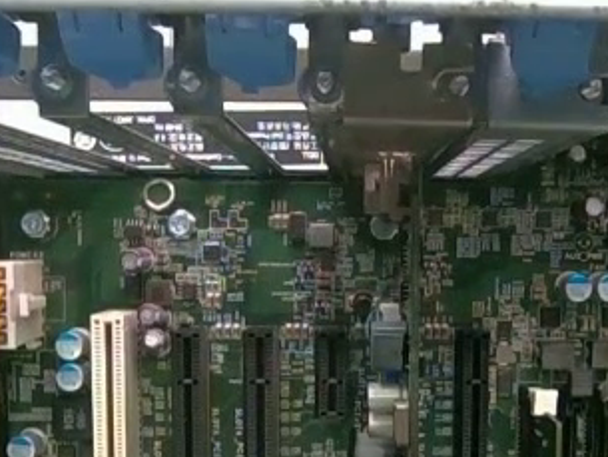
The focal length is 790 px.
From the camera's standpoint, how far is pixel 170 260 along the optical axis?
0.767 feet

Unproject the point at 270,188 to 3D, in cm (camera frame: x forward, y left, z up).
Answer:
(23.2, 0.9, 1.1)

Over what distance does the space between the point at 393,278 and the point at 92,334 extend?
0.283 feet

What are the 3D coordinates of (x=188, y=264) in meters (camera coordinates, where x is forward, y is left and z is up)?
(0.233, 0.033, -0.011)

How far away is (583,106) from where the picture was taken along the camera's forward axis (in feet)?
0.392

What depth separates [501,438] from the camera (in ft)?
0.739

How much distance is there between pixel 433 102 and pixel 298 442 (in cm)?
13.9

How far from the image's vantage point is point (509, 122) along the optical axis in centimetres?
12.1

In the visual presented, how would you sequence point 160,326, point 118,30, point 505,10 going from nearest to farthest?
point 505,10 < point 118,30 < point 160,326

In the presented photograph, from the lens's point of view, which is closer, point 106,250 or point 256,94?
point 256,94

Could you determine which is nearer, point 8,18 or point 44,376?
point 8,18

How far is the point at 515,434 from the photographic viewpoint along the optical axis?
0.738 feet

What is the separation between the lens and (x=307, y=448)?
0.754ft

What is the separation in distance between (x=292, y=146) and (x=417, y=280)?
0.068 meters

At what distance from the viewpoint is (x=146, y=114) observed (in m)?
0.130

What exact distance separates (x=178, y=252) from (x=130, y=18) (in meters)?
0.131

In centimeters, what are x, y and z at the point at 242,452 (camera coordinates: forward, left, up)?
(23.1, 1.8, -6.6)

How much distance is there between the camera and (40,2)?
8.3 centimetres

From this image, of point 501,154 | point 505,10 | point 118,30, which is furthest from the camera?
point 501,154

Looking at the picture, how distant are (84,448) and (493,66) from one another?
0.172 m

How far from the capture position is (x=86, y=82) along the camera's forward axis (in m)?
0.124

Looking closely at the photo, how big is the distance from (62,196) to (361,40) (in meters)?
0.141
